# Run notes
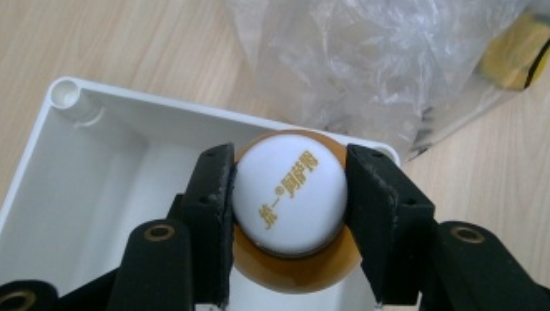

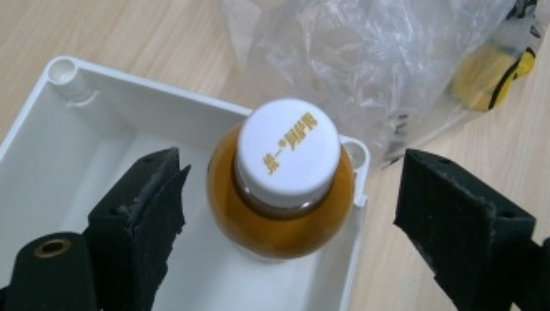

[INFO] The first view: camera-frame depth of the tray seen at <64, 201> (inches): 8.6
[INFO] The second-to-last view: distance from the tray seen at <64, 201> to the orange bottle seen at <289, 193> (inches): 7.3
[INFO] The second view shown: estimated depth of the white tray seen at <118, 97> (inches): 9.0
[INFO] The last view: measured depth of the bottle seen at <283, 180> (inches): 4.0
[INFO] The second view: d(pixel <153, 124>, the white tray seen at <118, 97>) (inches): 1.3
